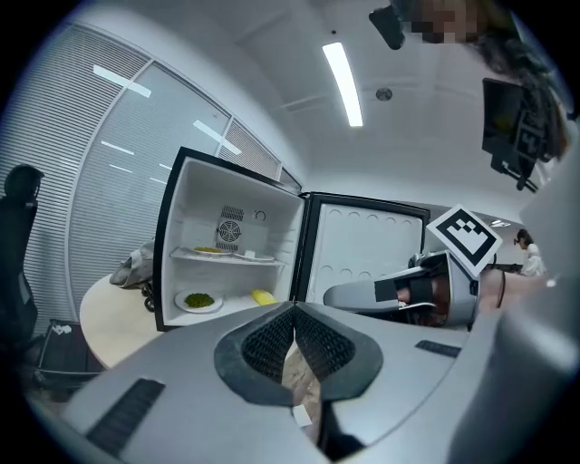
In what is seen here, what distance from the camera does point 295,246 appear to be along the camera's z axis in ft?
1.506

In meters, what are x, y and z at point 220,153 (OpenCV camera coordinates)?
(-0.809, -0.909, 1.335)

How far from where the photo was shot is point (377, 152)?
237.2 centimetres

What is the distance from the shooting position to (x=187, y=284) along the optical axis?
1.347 ft

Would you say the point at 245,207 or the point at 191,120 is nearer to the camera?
the point at 245,207

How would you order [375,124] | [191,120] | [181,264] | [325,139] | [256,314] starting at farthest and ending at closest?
[325,139], [375,124], [191,120], [181,264], [256,314]

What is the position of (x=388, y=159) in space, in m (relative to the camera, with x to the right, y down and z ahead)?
(1.977, -1.496, 2.260)

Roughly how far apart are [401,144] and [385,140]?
35.6 centimetres

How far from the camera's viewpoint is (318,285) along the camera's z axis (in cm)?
41.3

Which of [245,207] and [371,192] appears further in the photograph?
[371,192]

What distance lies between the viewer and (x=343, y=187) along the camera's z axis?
2740 mm

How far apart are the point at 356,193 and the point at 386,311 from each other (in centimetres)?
292.6

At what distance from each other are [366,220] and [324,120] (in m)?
2.914

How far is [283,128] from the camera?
84.08 inches

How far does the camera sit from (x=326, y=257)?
416mm

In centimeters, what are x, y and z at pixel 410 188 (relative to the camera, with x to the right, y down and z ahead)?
(225.4, -85.7, 205.6)

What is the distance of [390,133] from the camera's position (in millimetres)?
2053

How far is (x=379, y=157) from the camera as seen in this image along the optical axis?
7.725ft

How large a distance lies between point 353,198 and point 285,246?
0.931ft

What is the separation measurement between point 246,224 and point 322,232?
323mm

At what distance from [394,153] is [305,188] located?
82.58 inches

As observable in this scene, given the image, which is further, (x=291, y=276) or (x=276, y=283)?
(x=276, y=283)

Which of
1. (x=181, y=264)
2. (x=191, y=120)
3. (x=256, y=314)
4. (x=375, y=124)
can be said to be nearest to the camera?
(x=256, y=314)
